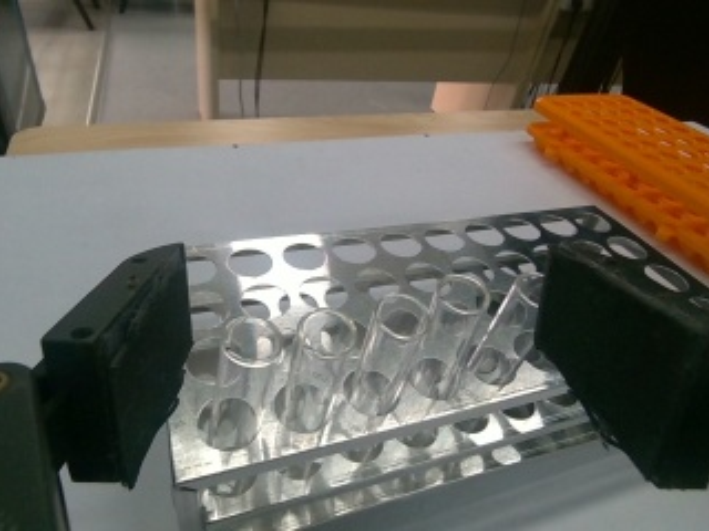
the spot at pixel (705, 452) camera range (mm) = 74
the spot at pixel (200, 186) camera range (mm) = 368
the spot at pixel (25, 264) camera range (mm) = 275
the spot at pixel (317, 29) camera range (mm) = 1450
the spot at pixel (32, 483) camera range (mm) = 44
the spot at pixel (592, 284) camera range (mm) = 90
